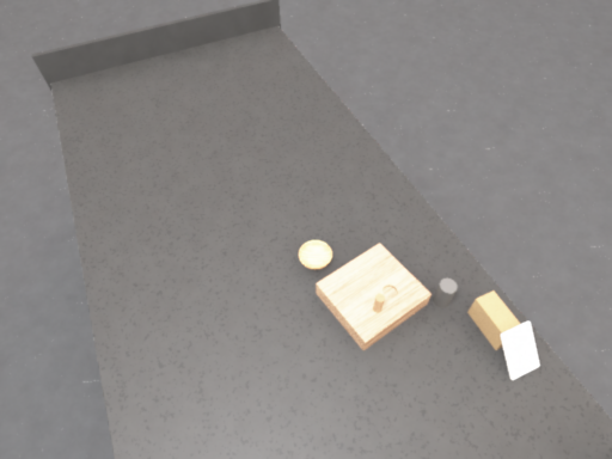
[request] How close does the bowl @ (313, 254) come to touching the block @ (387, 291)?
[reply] ~4 centimeters
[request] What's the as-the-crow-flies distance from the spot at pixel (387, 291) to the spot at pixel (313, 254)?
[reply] ~22 centimeters
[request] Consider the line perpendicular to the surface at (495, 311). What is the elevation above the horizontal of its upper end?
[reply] ~89 deg
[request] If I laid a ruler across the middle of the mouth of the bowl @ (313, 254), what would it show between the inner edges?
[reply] ~8 centimeters
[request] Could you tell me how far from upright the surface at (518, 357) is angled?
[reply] ~44 deg
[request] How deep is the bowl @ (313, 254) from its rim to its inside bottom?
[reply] ~2 centimeters
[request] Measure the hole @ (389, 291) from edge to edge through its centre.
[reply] ~4 centimeters
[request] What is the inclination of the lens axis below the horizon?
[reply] ~53 deg
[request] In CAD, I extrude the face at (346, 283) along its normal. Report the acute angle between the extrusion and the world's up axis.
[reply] ~0 deg
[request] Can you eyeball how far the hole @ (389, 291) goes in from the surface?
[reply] ~1 centimeter
